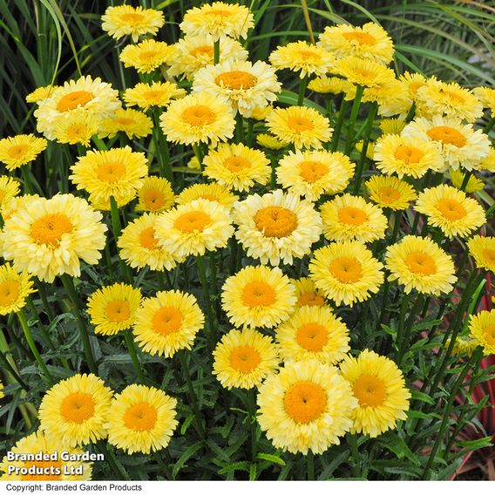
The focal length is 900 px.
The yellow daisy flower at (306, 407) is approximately sixty-eight millimetres in width.
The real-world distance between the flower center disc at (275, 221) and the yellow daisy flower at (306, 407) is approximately one hundred fifty-six millimetres.
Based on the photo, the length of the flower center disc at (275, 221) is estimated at thirty-three millimetres.
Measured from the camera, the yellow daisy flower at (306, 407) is six hundred twenty millimetres away.
